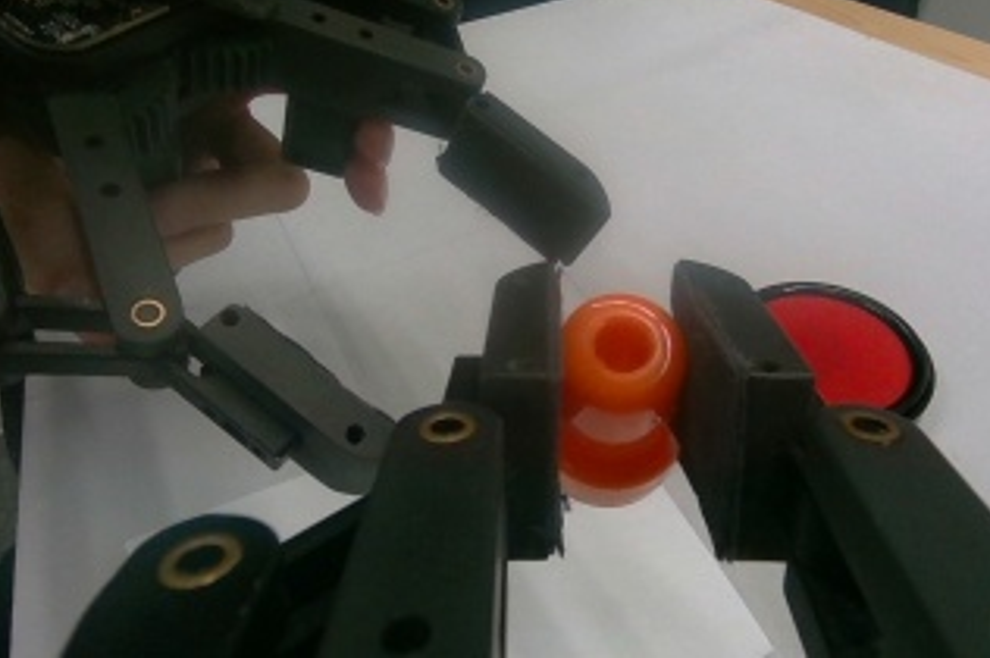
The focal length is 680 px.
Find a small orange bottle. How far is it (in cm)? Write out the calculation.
Location: (625, 349)
Edges: (619, 503), (626, 296)
Apparent span = √((626 - 619)² + (503 - 296)²) = 207 px
True span ≈ 2.9 cm
Distance = focal length × true span / apparent span = 680 × 2.9 / 207 = 9.5 cm
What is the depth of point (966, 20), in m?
1.546
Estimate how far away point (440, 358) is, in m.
0.249
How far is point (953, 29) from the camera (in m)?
1.575
